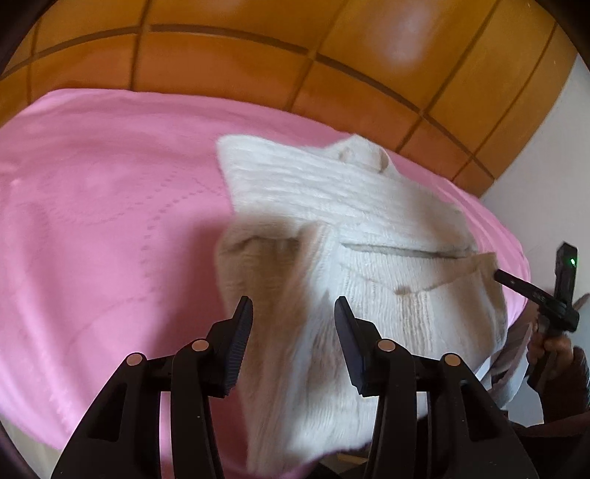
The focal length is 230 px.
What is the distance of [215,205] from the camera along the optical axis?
0.702 feet

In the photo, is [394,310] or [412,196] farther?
[412,196]

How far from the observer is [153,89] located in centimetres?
36.0

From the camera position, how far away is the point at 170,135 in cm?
26.7

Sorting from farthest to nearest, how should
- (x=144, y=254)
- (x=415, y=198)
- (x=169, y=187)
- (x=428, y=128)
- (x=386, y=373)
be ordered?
(x=428, y=128)
(x=415, y=198)
(x=169, y=187)
(x=144, y=254)
(x=386, y=373)

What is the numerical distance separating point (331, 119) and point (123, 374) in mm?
632

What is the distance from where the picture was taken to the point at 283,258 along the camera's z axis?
0.185 meters

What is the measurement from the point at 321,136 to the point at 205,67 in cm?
30.9

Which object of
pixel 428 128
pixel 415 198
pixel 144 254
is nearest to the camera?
pixel 144 254

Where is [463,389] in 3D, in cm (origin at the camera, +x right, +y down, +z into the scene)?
(5.9, 5.2, 4.9)

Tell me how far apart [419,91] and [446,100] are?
0.115m

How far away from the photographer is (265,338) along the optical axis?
5.42 inches

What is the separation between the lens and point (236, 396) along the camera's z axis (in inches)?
4.36

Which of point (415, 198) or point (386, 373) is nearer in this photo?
point (386, 373)

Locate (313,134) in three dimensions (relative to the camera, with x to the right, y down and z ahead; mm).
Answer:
(38, -219, 439)

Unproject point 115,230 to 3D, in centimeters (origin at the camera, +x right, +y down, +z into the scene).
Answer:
(-14.9, -0.9, 14.6)

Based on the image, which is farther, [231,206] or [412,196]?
[412,196]

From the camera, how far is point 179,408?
0.045 m

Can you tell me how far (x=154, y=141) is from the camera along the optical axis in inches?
9.73

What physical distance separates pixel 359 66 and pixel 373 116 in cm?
15.8

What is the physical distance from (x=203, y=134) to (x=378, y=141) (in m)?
0.526

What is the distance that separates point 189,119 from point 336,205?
283 mm

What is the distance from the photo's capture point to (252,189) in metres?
0.217
